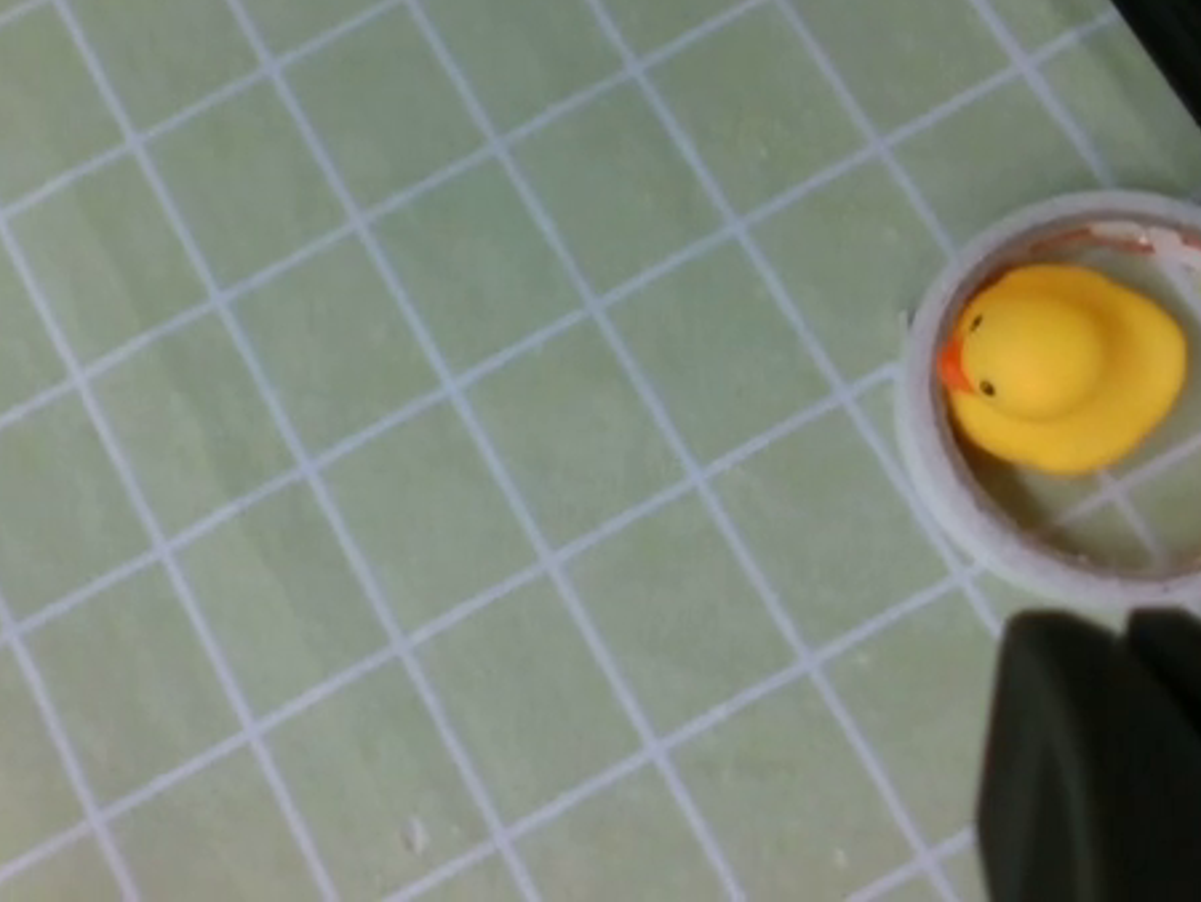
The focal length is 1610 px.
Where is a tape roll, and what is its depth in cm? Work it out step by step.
Position in the image: (1194, 241)
Edges: (1108, 193), (1108, 607)
Apparent size = 607 - 193 = 414 px
Actual size ~ 9.3 cm
Depth = focal length * actual size / apparent size = 1610 * 9.3 / 414 = 36.2 cm
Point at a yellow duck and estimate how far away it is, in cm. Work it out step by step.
Position in the image: (1063, 361)
Edges: (959, 321), (1160, 421)
Apparent size = sqrt((1160 - 959)**2 + (421 - 321)**2) = 225 px
Actual size ~ 5.0 cm
Depth = focal length * actual size / apparent size = 1610 * 5.0 / 225 = 35.8 cm
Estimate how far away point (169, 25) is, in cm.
41.3
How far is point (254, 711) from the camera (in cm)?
37.6
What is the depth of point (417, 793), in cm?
36.9
